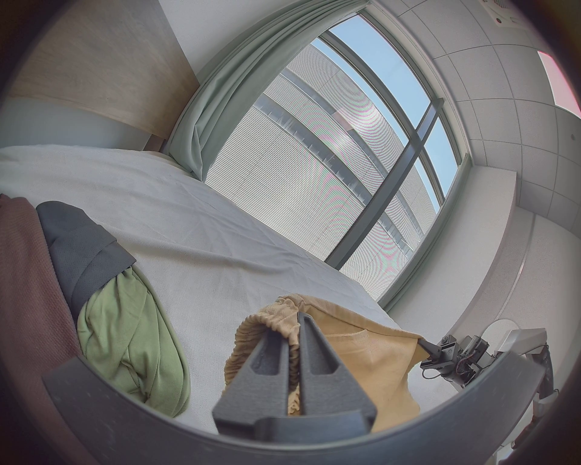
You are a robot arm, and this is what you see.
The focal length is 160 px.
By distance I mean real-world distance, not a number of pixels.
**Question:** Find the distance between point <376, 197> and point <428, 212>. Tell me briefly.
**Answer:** Looks like 0.95 m.

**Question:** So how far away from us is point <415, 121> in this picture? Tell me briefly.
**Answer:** I'd estimate 1.23 m.

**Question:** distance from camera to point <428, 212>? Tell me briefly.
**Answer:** Approximately 1.57 m.

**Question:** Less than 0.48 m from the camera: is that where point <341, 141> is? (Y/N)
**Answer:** N

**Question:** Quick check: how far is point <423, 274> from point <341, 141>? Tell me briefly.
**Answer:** Around 1.80 m, point to point.

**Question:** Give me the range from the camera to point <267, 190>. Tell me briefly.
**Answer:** I'd estimate 1.06 m.

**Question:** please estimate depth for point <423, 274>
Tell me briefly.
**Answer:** I'd estimate 1.52 m.

